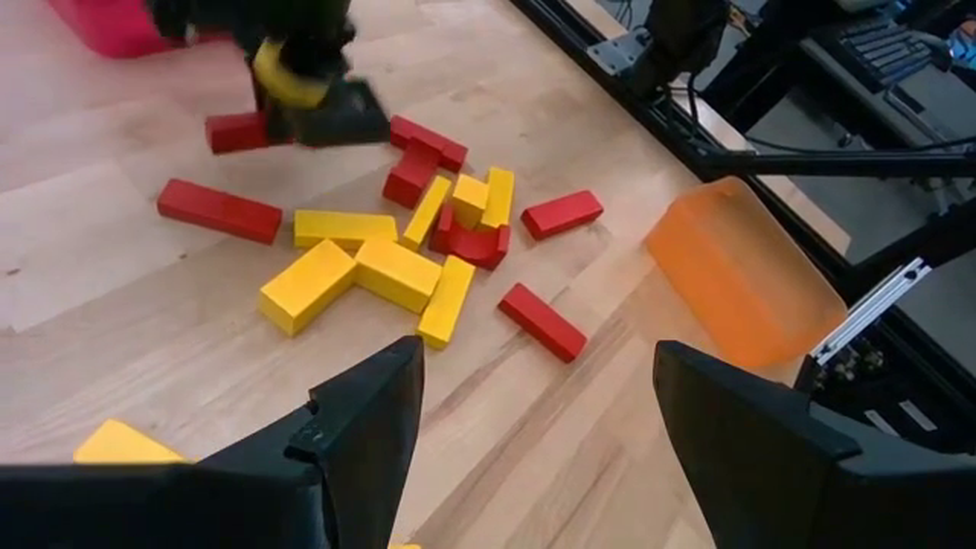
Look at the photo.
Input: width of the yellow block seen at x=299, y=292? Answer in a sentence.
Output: Width-wise, the yellow block seen at x=299, y=292 comes in at 3.5 cm.
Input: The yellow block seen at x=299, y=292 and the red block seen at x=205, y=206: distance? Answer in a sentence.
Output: Measured in 3D, the distance from the yellow block seen at x=299, y=292 to the red block seen at x=205, y=206 is 9.5 cm.
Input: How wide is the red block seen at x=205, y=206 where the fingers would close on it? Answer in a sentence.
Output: The width across the red block seen at x=205, y=206 works out to 2.7 cm.
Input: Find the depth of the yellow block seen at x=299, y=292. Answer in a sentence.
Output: The estimated depth of the yellow block seen at x=299, y=292 from the camera is 32.0 cm.
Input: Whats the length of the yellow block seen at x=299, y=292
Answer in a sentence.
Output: The longest side of the yellow block seen at x=299, y=292 is approximately 6.6 cm.
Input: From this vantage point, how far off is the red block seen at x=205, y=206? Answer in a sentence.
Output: Looking through the camera, the red block seen at x=205, y=206 is about 33.8 cm away.
